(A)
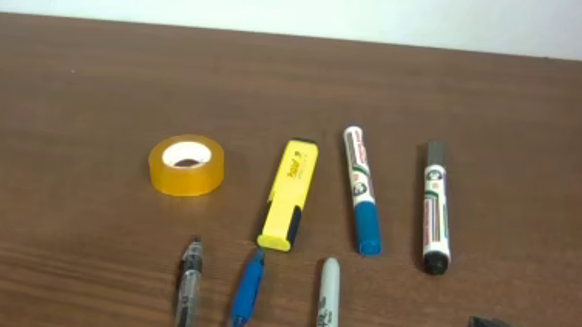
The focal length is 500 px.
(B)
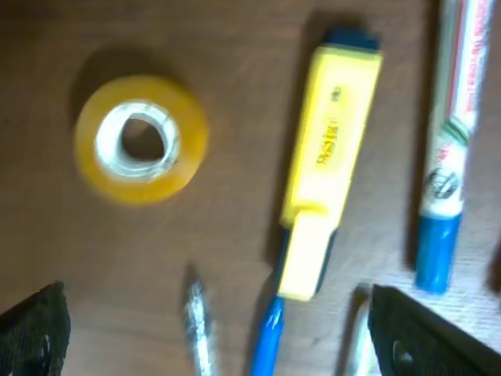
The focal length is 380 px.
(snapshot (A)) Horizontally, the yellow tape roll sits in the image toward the left.
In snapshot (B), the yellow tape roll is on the left.
